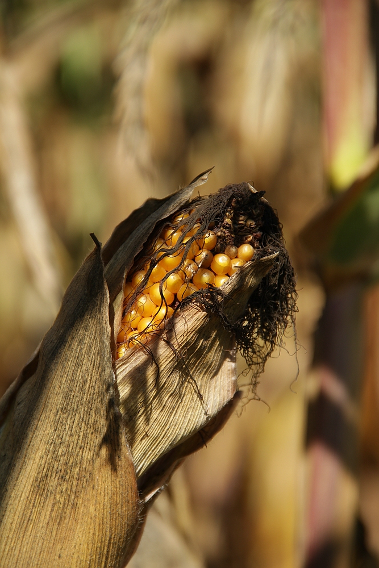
Input: Depth reading at the dried husk seen at x=182, y=379?
1) 17.5 cm
2) 9.8 cm
3) 55.2 cm
4) 31.1 cm
Output: 4) 31.1 cm
